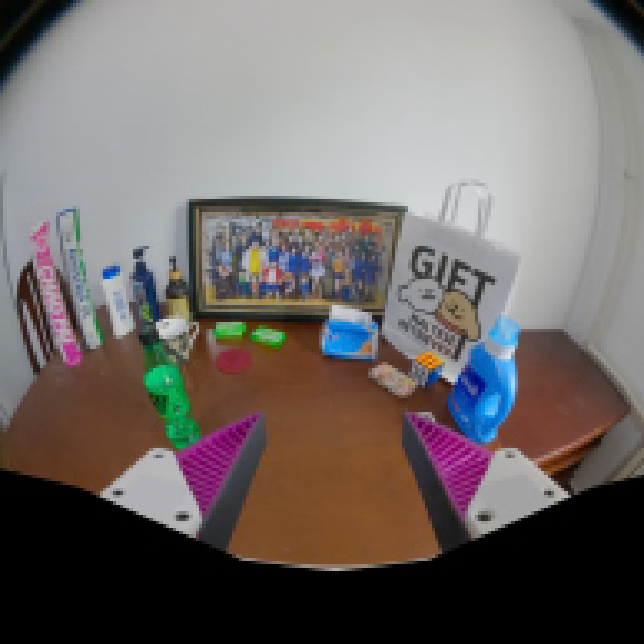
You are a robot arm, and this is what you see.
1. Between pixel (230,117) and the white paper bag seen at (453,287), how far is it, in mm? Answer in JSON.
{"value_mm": 738}
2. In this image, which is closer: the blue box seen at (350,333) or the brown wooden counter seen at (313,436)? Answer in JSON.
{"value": "brown wooden counter"}
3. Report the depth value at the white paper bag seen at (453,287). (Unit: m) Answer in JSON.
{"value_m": 0.590}
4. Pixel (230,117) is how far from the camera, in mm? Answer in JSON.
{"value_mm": 632}
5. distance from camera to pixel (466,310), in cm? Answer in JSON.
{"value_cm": 57.5}
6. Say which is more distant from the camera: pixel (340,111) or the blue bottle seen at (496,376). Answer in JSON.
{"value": "pixel (340,111)"}
